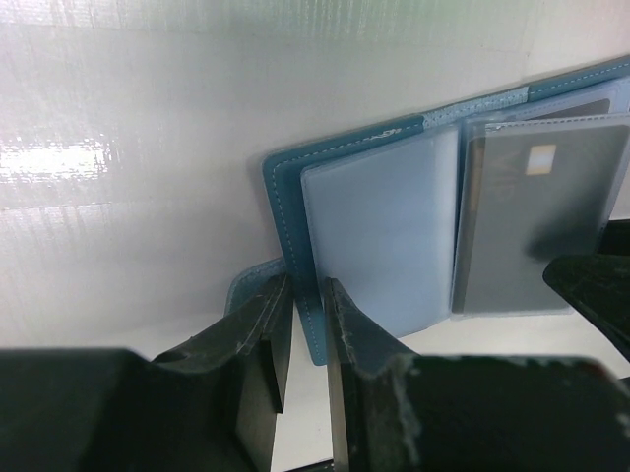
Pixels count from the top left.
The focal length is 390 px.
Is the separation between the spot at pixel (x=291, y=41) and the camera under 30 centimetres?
yes
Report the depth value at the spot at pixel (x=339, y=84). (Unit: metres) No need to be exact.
About 0.12 metres from the camera.
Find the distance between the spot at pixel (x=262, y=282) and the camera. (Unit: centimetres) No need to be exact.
About 15 centimetres.
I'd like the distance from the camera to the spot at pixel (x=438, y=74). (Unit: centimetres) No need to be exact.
Approximately 13 centimetres.
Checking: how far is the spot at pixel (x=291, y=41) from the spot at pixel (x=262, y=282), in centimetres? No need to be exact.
I get 8 centimetres.
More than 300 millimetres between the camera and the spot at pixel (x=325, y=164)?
no
